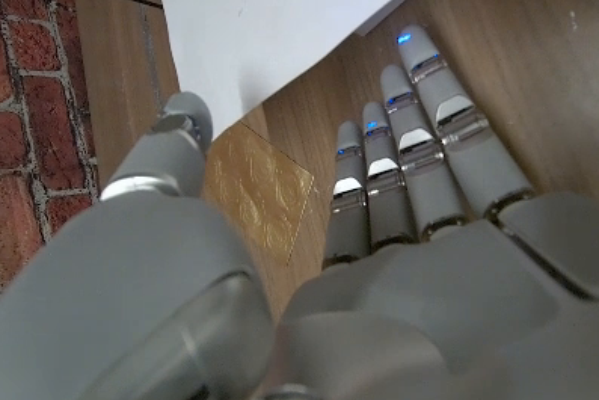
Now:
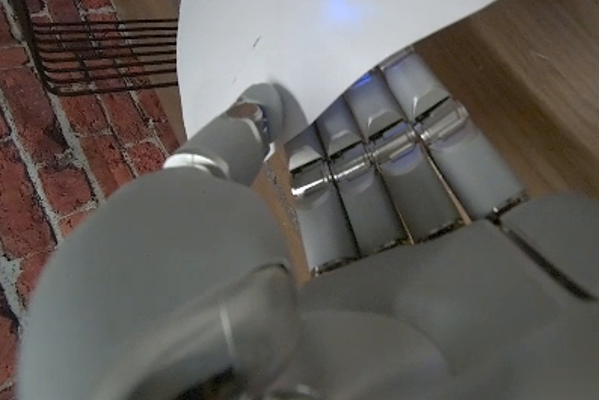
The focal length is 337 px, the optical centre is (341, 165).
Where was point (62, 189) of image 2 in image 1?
out of view
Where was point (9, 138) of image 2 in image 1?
out of view
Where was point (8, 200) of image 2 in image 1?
out of view
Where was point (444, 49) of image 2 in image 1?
[344, 70]
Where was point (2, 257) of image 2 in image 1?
out of view
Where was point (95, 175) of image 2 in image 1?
out of view
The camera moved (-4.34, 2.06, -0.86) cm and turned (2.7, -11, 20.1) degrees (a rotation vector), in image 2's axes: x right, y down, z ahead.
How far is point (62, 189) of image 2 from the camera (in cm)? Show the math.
Match in image 1: out of view, so can't triangulate
Depth ≈ 56.0 cm
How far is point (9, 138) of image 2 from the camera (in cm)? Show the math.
Match in image 1: out of view, so can't triangulate
Depth ≈ 55.6 cm
